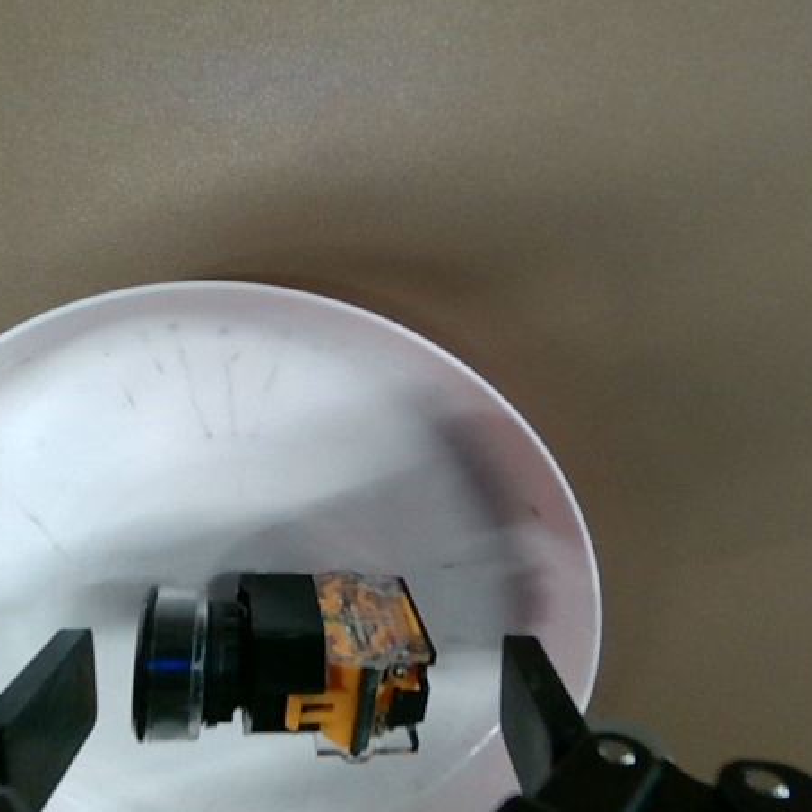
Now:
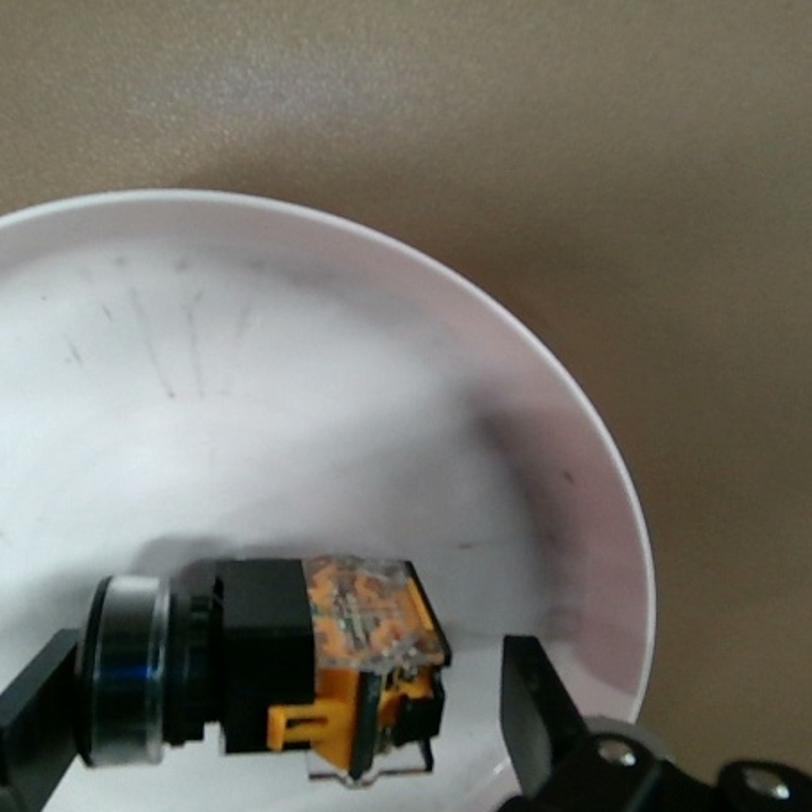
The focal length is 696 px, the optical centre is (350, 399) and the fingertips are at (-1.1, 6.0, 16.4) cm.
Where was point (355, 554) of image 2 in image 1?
[356, 570]
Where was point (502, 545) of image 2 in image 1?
[477, 565]
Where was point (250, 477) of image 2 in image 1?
[270, 502]
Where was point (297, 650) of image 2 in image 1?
[311, 649]
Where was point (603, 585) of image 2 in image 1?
[560, 598]
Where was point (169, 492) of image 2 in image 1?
[203, 513]
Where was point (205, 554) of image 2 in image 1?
[231, 567]
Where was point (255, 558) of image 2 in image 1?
[274, 572]
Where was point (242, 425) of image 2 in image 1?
[266, 461]
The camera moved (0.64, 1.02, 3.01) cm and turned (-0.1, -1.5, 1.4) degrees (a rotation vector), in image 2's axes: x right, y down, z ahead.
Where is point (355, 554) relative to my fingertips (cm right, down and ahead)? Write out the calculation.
Match in image 1: (356, 570)
Lens distortion: small
With the camera's turn undone = (356, 570) rotated by (0.1, 1.5, -1.4) degrees = (378, 568)
Disparity in x = 378 - 355 = 23 px
Pixels from centre = 378 - 350 = 28 px
Depth = (focal length * move right - pixels from centre * move ahead) / disparity = (696 * 0.64 - 28 * 3.01) / 23 = (445.44 - 84.28) / 23 = 361.16 / 23 = 15.7 cm
Right of the camera = (x - centre x) * depth / focal length = (355 - 350) * 15.7 / 696 = 0.1 cm
Down from the camera = (y - centre y) * depth / focal length = (554 - 399) * 15.7 / 696 = 3.5 cm
From the fingertips = (right, down, depth) - fingertips = (0.1, 3.5, 15.7) - (-1.1, 6.0, 16.4) = (1.2, -2.5, -0.7) cm
Would closing now pinch that exact spot? no
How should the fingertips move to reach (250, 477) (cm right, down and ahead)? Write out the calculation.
Match in image 1: (270, 502)
Lens distortion: small
With the camera's turn undone = (270, 502) rotated by (0.1, 1.5, -1.4) degrees = (291, 502)
Disparity in x = 291 - 250 = 41 px
Pixels from centre = 291 - 350 = -59 px
Depth = (focal length * move right - pixels from centre * move ahead) / disparity = (696 * 0.64 - (-59) * 3.01) / 41 = (445.44 - (-177.59)) / 41 = 623.03 / 41 = 15.2 cm
Right of the camera = (x - centre x) * depth / focal length = (250 - 350) * 15.2 / 696 = -2.2 cm
Down from the camera = (y - centre y) * depth / focal length = (477 - 399) * 15.2 / 696 = 1.7 cm
From the fingertips = (right, down, depth) - fingertips = (-2.2, 1.7, 15.2) - (-1.1, 6.0, 16.4) = (-1.1, -4.3, -1.2) cm
Would closing now pinch that exact spot? no
